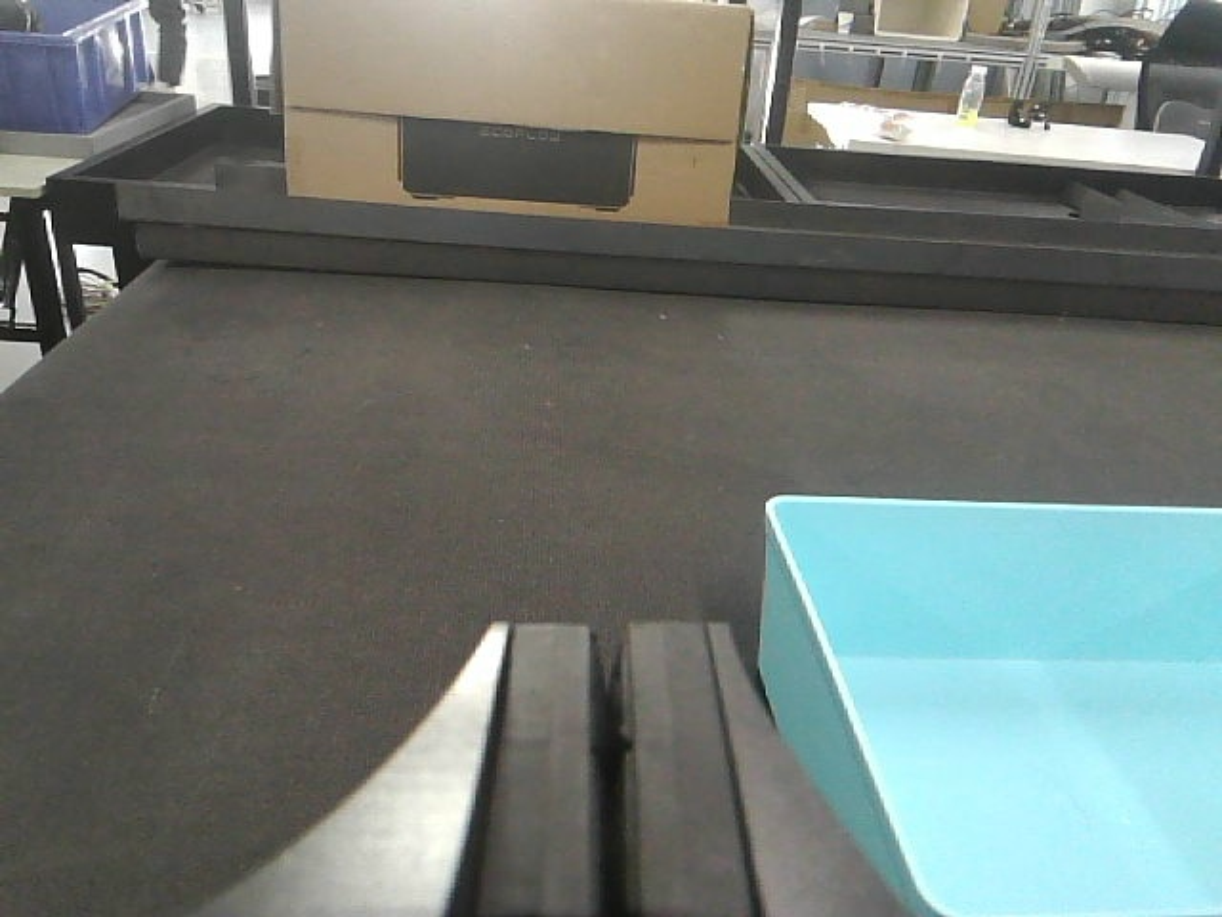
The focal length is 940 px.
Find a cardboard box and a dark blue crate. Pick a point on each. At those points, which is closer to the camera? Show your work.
Cardboard box: pixel (510, 106), depth ≈ 93.7 cm
Dark blue crate: pixel (67, 67), depth ≈ 128.2 cm
Compare the depths: 93.7 < 128.2
Answer: cardboard box
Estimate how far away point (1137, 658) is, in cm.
53.6
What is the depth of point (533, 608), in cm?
54.3
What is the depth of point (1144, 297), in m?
1.062
